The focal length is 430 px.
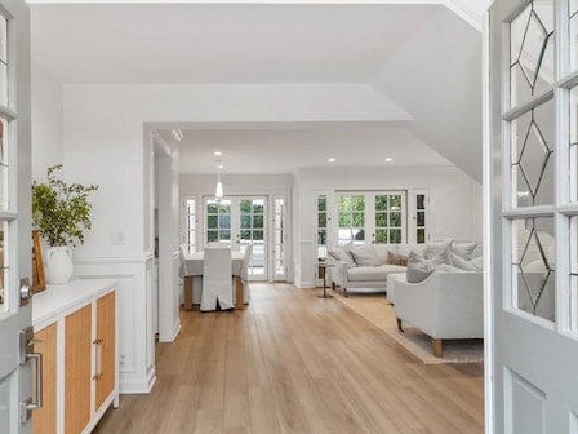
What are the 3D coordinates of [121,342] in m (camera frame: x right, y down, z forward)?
(-1.21, 0.91, 2.98)

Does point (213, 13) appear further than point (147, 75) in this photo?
No

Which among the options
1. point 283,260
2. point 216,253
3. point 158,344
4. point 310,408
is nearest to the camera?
point 310,408

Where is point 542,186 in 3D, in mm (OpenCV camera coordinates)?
(677, -80, 1222)

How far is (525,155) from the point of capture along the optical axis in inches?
51.2

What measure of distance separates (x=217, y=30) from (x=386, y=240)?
739 centimetres

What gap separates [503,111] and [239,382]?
266 cm

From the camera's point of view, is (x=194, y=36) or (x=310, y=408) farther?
(x=310, y=408)

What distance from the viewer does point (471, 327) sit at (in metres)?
3.99

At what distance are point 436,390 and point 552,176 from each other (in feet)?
7.96

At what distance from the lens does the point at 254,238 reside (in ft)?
31.2

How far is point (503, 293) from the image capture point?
4.27ft

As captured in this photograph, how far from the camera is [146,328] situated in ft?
10.1

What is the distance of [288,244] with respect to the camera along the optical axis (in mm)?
9503

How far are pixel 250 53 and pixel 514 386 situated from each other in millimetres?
2106

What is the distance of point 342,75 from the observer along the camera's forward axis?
9.79 ft

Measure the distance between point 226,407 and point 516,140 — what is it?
7.58 ft

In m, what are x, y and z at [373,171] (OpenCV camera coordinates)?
(1.71, -0.93, 9.03)

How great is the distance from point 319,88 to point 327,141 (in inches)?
119

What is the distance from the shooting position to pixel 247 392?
3024 millimetres

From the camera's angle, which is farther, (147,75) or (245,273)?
(245,273)

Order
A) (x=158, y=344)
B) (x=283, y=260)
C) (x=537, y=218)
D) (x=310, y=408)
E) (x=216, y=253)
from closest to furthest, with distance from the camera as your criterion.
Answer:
(x=537, y=218) < (x=310, y=408) < (x=158, y=344) < (x=216, y=253) < (x=283, y=260)

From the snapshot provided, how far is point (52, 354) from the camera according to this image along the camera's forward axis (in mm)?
1689
